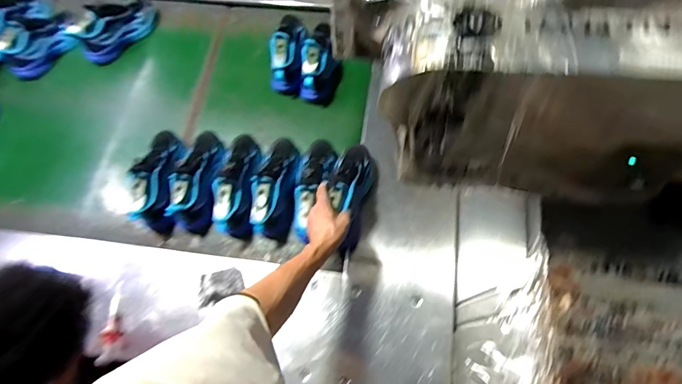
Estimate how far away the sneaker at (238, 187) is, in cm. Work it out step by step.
Opposite edges: (243, 133), (231, 236)
Real size across the view ~ 25.5 cm
Apparent size = sqrt((243 - 231)**2 + (236 - 133)**2) = 104 px
Focal length ~ 380 px
Distance from the camera = focal length * real size / apparent size = 380 * 25.5 / 104 = 93.2 cm
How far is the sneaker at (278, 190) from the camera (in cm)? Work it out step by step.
Opposite edges: (282, 137), (268, 238)
Real size across the view ~ 24.7 cm
Apparent size = sqrt((282 - 268)**2 + (238 - 137)**2) = 102 px
Distance from the camera = focal length * real size / apparent size = 380 * 24.7 / 102 = 92.0 cm
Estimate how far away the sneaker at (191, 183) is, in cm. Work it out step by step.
Opposite edges: (206, 131), (187, 231)
Real size across the view ~ 25.3 cm
Apparent size = sqrt((206 - 187)**2 + (231 - 131)**2) = 102 px
Distance from the camera = focal length * real size / apparent size = 380 * 25.3 / 102 = 94.3 cm
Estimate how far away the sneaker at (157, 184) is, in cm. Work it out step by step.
Opposite edges: (166, 130), (152, 230)
Real size across the view ~ 25.0 cm
Apparent size = sqrt((166 - 152)**2 + (230 - 130)**2) = 101 px
Distance from the camera = focal length * real size / apparent size = 380 * 25.0 / 101 = 94.1 cm
